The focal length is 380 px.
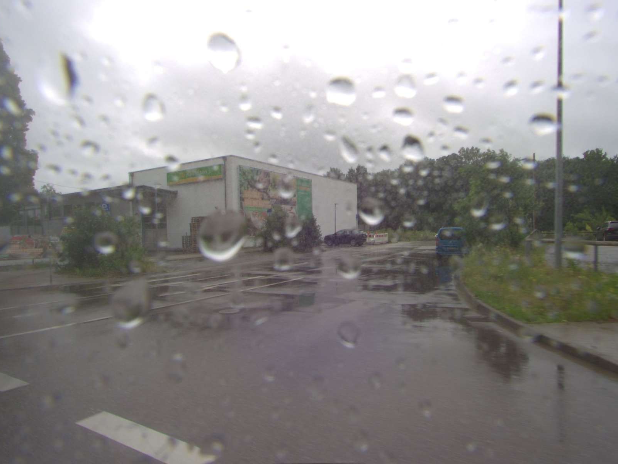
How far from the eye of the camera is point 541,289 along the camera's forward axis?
7.66m

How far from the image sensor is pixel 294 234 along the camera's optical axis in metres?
29.6

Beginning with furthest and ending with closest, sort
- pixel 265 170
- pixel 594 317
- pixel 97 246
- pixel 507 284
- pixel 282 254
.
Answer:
pixel 265 170
pixel 282 254
pixel 97 246
pixel 507 284
pixel 594 317

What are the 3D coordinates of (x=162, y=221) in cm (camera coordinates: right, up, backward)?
(-1695, 114, -4437)

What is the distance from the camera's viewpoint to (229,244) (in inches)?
1325

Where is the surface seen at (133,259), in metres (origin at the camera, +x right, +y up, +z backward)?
(-7.71, -1.16, -16.83)

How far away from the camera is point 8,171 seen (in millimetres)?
18974

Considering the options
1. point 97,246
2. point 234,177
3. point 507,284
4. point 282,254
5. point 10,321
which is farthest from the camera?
point 234,177

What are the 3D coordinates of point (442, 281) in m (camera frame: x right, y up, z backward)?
(7.47, -2.66, -21.00)

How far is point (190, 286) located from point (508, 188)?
563 inches

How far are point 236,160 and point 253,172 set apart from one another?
2.30m

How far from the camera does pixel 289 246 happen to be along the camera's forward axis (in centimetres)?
2911

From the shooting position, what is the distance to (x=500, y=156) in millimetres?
16495

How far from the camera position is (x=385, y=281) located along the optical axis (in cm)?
1208

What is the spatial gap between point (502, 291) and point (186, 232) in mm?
32833

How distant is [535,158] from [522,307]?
31.7m

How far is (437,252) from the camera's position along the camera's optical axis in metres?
21.2

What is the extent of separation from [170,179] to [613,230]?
1480 inches

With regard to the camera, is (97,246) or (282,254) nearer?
(97,246)

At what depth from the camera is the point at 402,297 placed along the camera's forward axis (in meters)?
9.09

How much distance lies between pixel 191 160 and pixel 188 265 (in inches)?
775

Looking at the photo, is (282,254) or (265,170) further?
(265,170)

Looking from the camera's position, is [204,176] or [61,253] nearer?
[61,253]
